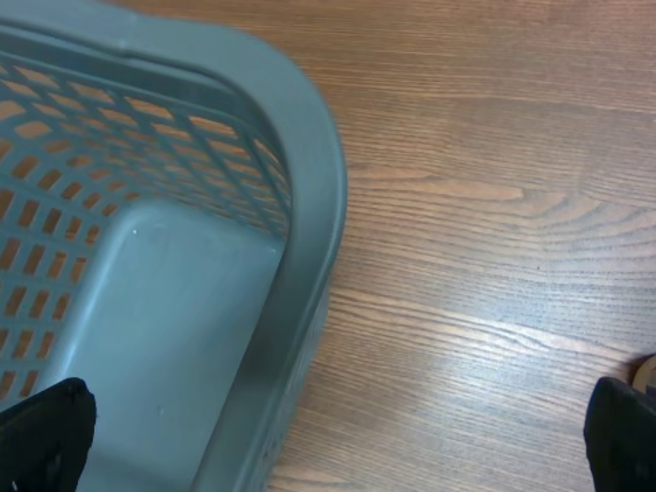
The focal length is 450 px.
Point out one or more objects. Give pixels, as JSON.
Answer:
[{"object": "grey mesh basket", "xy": [301, 178]}]

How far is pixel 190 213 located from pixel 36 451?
0.374 m

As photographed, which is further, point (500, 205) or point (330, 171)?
point (500, 205)

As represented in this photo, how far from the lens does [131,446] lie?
409 mm

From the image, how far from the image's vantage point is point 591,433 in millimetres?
94

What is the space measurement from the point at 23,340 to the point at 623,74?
59.6 cm

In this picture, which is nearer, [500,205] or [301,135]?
[301,135]

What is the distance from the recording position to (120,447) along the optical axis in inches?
16.12

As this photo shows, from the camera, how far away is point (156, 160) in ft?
1.036

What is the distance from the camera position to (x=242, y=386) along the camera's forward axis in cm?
13.5

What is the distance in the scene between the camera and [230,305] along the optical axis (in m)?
0.418

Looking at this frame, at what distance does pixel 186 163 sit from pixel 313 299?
199 millimetres

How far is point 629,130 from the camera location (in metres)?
0.399

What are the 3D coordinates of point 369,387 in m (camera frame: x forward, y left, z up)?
(0.396, -0.037, -0.126)

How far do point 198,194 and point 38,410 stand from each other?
0.992ft

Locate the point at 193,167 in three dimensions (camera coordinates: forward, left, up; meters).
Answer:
(0.303, 0.092, 0.054)

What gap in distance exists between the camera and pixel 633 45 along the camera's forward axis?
41.3 cm

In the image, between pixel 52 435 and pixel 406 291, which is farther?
pixel 406 291
